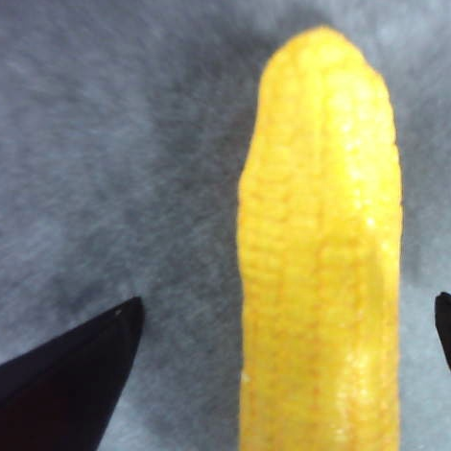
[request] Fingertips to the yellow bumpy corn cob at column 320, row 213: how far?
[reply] 43 mm
